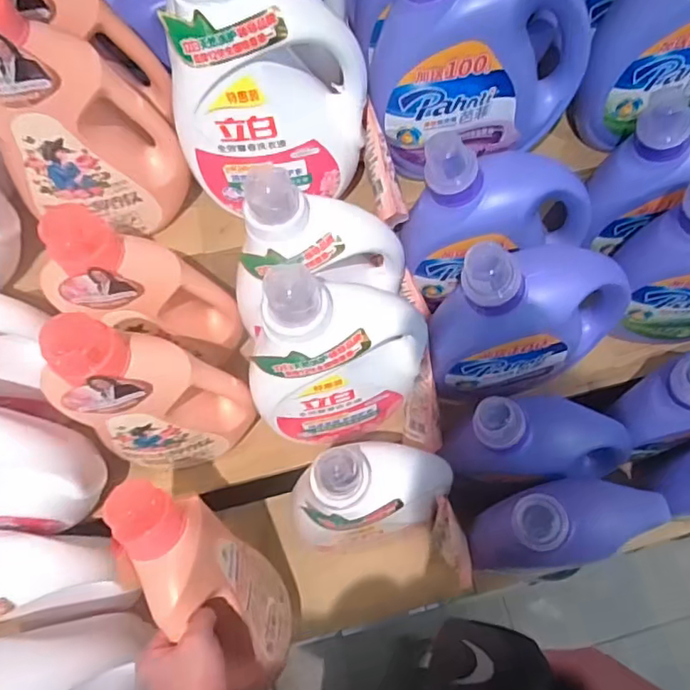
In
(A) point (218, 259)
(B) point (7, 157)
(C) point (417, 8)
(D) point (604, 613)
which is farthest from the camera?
(D) point (604, 613)

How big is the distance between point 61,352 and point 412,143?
434mm

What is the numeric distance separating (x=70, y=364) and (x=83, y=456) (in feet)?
0.61

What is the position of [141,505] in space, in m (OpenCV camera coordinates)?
(-0.194, 0.155, 0.565)

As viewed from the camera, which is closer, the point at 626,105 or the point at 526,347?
the point at 526,347

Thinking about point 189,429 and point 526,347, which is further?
point 189,429

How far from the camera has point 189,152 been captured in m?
0.64

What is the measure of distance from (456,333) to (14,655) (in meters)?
0.57

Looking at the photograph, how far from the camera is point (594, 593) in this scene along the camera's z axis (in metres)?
1.47

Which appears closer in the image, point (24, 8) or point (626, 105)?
point (24, 8)

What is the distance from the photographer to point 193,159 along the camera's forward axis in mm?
641

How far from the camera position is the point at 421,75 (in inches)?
23.22

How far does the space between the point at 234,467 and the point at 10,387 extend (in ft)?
0.89

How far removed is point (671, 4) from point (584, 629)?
147.1 centimetres

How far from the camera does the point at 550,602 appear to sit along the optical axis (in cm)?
147.0

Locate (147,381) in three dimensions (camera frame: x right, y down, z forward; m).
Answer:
(-0.190, 0.036, 0.574)

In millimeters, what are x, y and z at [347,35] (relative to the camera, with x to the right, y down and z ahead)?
(4, -303, 568)

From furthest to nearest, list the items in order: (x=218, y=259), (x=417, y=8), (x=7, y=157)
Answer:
(x=218, y=259)
(x=7, y=157)
(x=417, y=8)

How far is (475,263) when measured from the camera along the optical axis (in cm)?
52.3

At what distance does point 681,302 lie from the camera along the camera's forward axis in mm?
668

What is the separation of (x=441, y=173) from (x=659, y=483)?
1.828 feet

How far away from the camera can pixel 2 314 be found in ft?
2.12

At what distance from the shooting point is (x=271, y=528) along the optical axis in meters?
0.85
